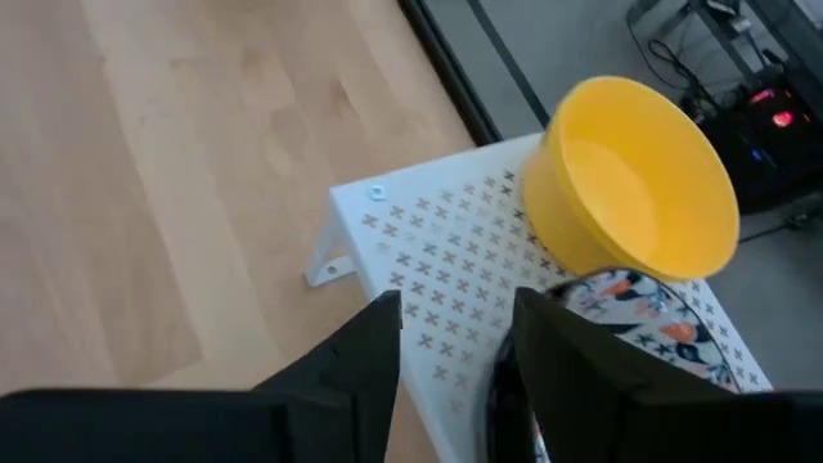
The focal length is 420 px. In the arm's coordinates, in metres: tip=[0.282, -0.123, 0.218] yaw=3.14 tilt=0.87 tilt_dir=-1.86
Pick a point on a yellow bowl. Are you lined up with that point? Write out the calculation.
Yellow bowl: pixel (630, 193)
Spot straight below the gripper: (329, 390)
Offset right in the image: about 0.161 m
Offset up in the image: about 0.110 m
Image right, in the arm's axes = (cos(yaw), sin(yaw)) = (cos(3.14), sin(3.14)) = (-1.000, 0.002)
Image up, in the arm's axes = (-sin(yaw), cos(yaw)) = (-0.002, -1.000)
Move = offset right * image right + offset up * image up = 0.161 * (-1.000, 0.002) + 0.110 * (-0.002, -1.000) = (-0.161, -0.110) m
New position = tip + move = (0.282, -0.123) + (-0.161, -0.110) = (0.121, -0.233) m
Length of the move = sqrt((-0.161)^2 + (-0.110)^2) = 0.195 m
Lined up (within 0.02 m)? 0.195 >= 0.02, so no
